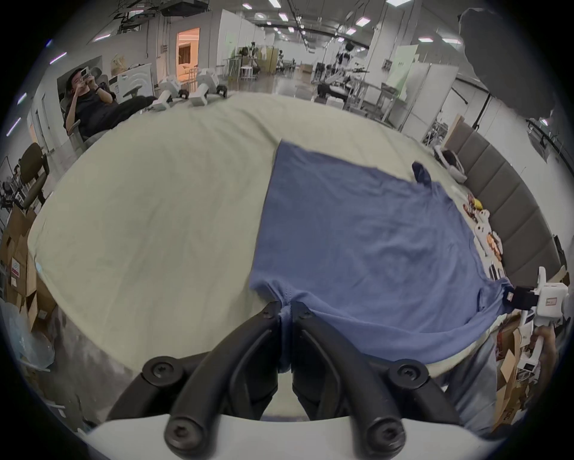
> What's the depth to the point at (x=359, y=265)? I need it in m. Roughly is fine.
0.22 m
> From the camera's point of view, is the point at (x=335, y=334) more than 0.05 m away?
Yes
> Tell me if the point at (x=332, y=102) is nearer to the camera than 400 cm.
Yes
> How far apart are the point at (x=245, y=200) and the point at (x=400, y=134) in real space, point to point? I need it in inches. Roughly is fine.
43 in
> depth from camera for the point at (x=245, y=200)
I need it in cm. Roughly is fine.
26 cm
